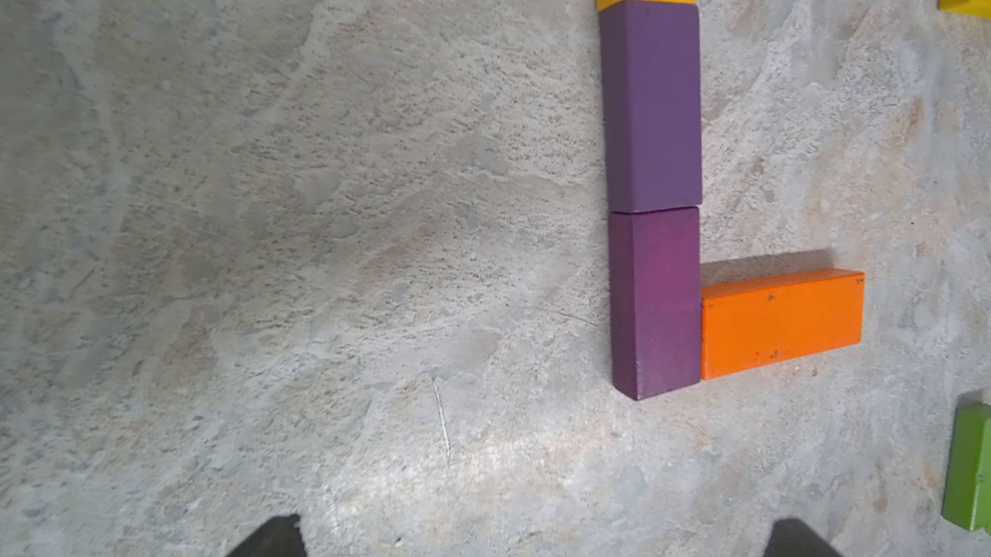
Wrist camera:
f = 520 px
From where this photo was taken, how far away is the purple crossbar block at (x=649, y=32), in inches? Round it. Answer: 6
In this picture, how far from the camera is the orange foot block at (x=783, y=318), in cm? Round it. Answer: 19
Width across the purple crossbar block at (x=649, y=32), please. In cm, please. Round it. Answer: 3
